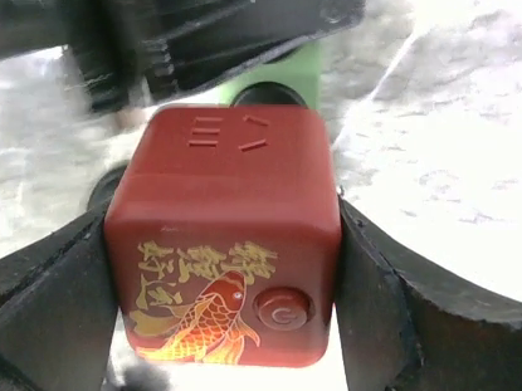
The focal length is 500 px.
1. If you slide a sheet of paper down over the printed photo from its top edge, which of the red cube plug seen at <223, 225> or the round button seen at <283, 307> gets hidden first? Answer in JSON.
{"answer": "the red cube plug"}
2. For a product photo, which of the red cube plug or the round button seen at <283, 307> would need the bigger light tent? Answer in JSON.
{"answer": "the red cube plug"}
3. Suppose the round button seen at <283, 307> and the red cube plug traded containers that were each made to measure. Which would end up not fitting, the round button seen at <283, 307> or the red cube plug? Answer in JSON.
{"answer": "the red cube plug"}
